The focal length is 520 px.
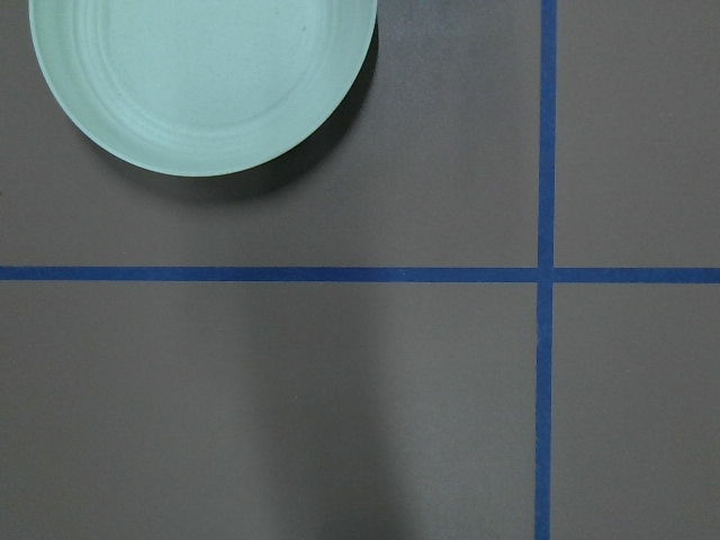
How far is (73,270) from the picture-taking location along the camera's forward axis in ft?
1.230

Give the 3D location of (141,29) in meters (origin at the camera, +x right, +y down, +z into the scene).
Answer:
(-0.152, -0.166, 0.360)

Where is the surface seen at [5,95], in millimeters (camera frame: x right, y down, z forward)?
(-258, -126, 375)

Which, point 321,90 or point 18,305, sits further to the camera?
point 18,305

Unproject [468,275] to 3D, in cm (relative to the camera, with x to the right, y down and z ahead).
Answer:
(7.4, 0.5, 35.3)

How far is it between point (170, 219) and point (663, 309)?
0.342m

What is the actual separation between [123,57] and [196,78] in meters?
0.053

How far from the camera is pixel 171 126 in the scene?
356 millimetres

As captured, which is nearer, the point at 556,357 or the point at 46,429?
the point at 556,357

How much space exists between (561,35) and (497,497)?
31.5 centimetres

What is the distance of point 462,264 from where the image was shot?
1.159 ft

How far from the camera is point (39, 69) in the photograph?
372 millimetres

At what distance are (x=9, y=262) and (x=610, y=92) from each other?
1.435 feet

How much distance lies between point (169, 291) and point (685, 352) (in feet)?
1.167

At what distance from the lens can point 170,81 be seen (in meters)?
0.360

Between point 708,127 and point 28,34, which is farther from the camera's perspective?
point 28,34

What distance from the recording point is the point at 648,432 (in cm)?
34.8

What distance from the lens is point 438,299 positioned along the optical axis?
14.00 inches

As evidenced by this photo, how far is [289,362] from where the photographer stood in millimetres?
365

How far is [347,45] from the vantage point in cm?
33.7

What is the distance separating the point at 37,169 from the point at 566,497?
43.9 cm
